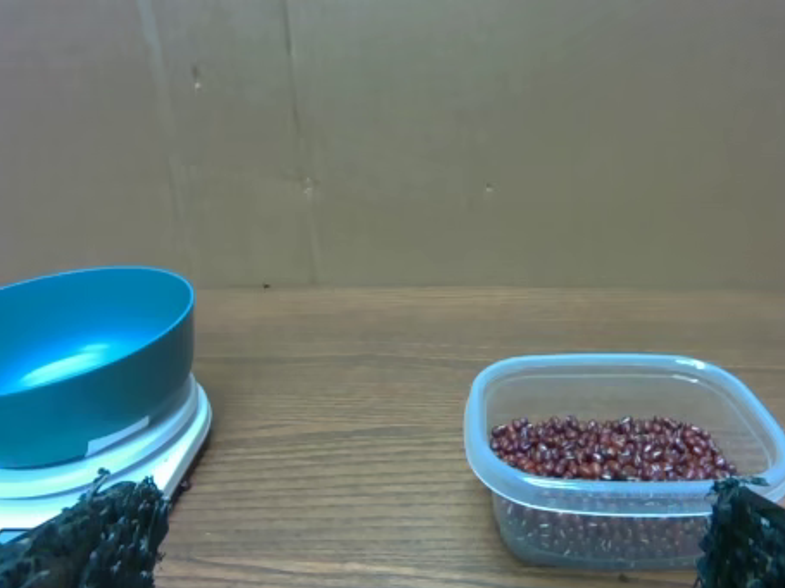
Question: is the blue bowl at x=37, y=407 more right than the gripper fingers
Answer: no

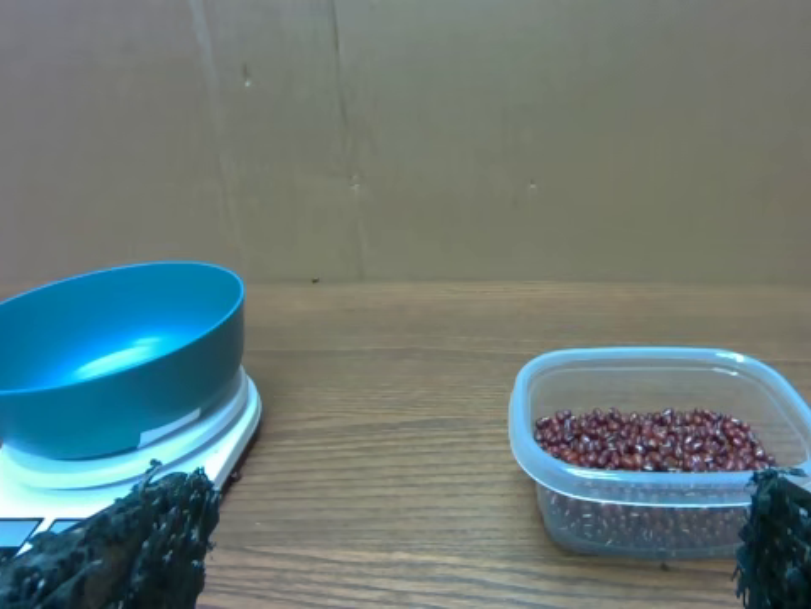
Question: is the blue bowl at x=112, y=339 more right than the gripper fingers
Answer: no

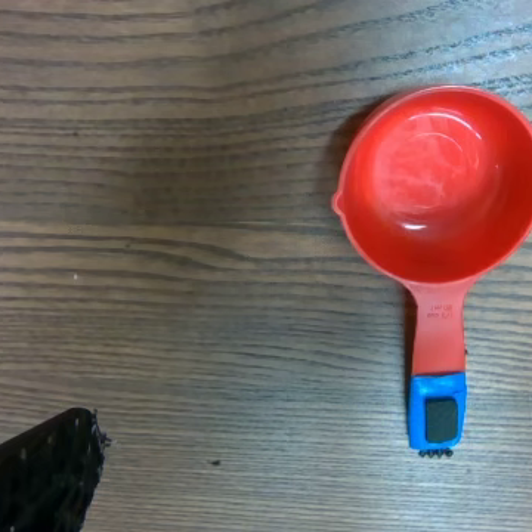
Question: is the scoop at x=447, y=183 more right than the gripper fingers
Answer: yes

